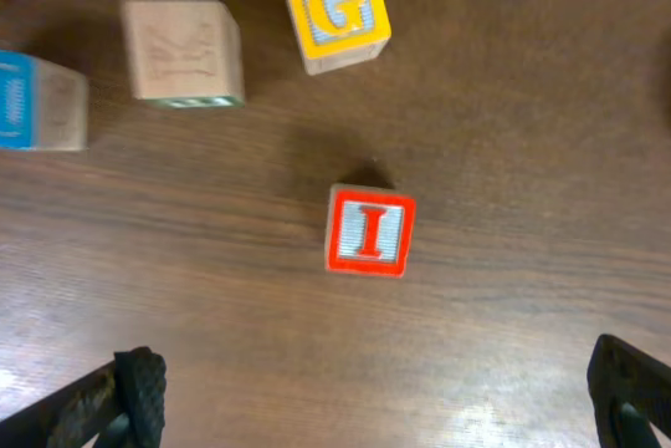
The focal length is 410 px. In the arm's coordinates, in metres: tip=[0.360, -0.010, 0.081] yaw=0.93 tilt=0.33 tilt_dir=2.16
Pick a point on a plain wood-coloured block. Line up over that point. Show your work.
Plain wood-coloured block: at (180, 49)
Spot straight below the gripper: (340, 270)
Offset right in the picture ~ -0.055 m
Offset up in the picture ~ 0.085 m
Picture right, in the arm's axes = (cos(yaw), sin(yaw)) = (cos(0.93), sin(0.93)) = (0.598, 0.802)
Picture up, in the arm's axes = (-sin(yaw), cos(yaw)) = (-0.802, 0.598)
Move = offset right * picture right + offset up * picture up = -0.055 * (0.598, 0.802) + 0.085 * (-0.802, 0.598) = (-0.101, 0.007) m
Target = tip + move = (0.360, -0.010) + (-0.101, 0.007) = (0.259, -0.003) m
Length of the move = sqrt((-0.101)**2 + 0.007**2) = 0.101 m
Lined up to begin with (within 0.02 m)? 0.101 >= 0.02, so no
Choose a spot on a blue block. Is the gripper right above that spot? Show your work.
Blue block: at (16, 97)
Spot straight below the gripper: (340, 270)
Offset right in the picture ~ -0.106 m
Offset up in the picture ~ 0.069 m
Picture right, in the arm's axes = (cos(yaw), sin(yaw)) = (cos(0.93), sin(0.93)) = (0.598, 0.802)
Picture up, in the arm's axes = (-sin(yaw), cos(yaw)) = (-0.802, 0.598)
Move = offset right * picture right + offset up * picture up = -0.106 * (0.598, 0.802) + 0.069 * (-0.802, 0.598) = (-0.119, -0.044) m
Target = tip + move = (0.360, -0.010) + (-0.119, -0.044) = (0.241, -0.054) m
Length of the move = sqrt((-0.119)**2 + (-0.044)**2) = 0.127 m
Lined up (within 0.02 m)? 0.127 >= 0.02, so no
